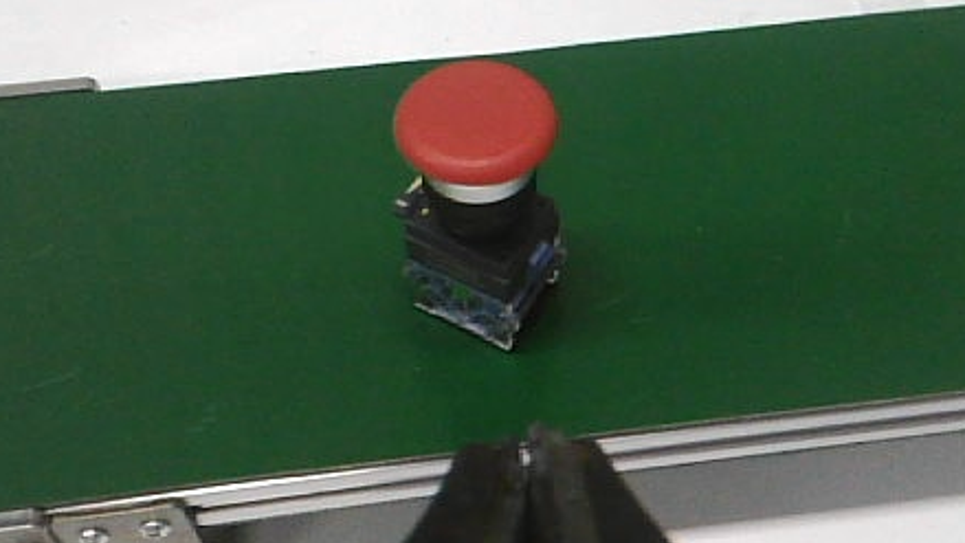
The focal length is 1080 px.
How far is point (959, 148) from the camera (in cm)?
34.0
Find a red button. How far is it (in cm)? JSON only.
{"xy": [478, 122], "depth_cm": 24.0}
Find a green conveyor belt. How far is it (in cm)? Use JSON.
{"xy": [86, 297], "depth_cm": 31.1}
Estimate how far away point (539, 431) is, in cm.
28.3
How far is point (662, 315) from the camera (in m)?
0.304
